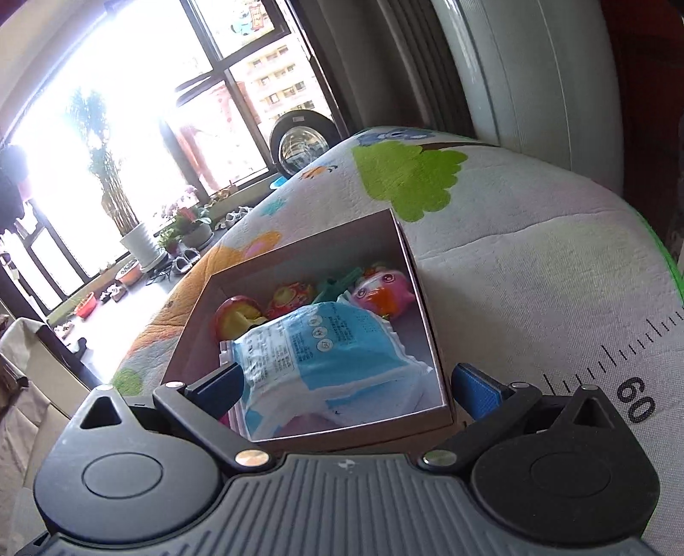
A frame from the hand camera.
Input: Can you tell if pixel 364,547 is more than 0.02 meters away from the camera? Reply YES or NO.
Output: YES
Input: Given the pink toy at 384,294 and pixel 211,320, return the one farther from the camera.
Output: pixel 211,320
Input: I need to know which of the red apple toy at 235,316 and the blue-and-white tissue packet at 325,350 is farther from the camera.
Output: the red apple toy
